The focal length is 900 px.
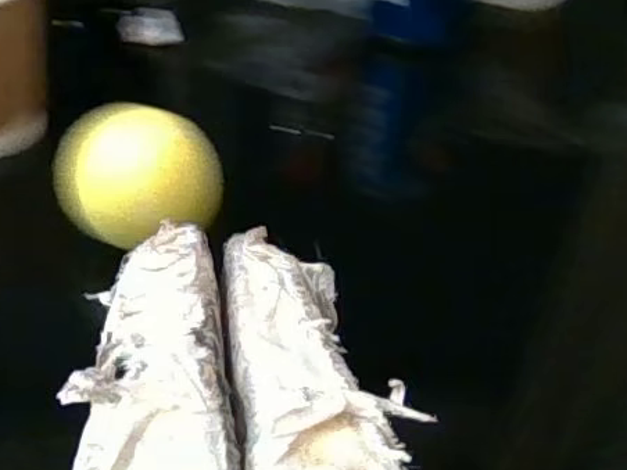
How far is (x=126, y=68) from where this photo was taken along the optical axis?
0.54m

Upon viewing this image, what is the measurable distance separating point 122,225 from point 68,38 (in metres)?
0.21

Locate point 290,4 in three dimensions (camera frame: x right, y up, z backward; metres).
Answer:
(-0.018, 0.146, -0.595)

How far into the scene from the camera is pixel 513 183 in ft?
1.57

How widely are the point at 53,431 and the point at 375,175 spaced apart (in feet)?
0.72

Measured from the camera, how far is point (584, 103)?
21.05 inches

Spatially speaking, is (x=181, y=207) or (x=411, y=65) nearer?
(x=181, y=207)

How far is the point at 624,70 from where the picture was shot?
0.56m

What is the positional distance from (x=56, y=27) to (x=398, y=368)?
0.32 meters

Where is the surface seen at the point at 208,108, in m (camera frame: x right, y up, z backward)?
(-0.061, 0.070, -0.509)

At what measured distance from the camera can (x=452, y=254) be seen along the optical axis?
1.437 ft

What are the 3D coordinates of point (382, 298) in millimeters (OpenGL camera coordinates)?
(29, -29, -412)

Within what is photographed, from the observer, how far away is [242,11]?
590mm

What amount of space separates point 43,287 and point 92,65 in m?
0.19

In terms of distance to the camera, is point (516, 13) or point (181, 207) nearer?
point (181, 207)

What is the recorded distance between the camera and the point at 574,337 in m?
0.41

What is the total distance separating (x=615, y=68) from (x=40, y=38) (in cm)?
32.6

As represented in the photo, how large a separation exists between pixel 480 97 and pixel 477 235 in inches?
4.45

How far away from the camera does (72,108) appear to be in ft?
1.64

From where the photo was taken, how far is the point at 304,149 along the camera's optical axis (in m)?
0.49
